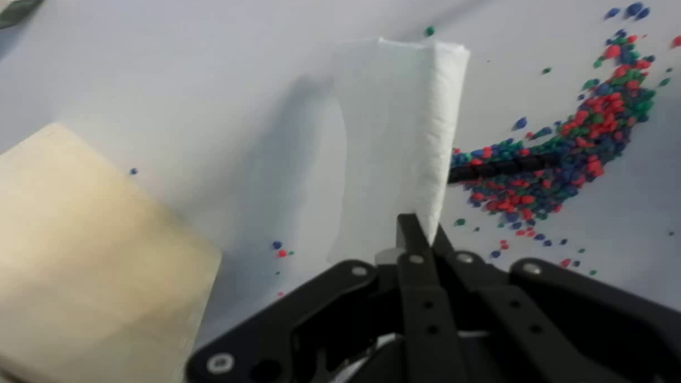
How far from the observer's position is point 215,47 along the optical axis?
242 millimetres

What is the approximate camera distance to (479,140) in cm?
27.7

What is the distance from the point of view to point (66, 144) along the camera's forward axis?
0.847ft

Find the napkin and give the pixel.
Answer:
[385, 128]

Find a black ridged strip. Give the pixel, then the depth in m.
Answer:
(503,168), 0.285 m

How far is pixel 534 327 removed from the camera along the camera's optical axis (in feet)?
0.29

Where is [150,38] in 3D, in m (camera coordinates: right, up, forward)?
(-0.110, 0.088, 0.238)

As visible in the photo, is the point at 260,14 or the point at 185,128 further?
the point at 185,128

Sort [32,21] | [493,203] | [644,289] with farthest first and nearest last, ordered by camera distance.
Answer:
[644,289]
[493,203]
[32,21]

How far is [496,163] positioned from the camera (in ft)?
0.93

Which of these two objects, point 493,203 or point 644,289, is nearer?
point 493,203

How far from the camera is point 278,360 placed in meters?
0.09

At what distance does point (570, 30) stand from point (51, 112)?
12.61 inches

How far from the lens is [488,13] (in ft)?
0.78

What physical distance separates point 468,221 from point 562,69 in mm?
120

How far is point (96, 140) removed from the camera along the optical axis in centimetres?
26.9

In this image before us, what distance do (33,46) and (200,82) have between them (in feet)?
0.31

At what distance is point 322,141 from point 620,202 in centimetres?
22.7

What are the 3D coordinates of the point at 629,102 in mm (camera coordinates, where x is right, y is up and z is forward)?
(189, 58, 266)
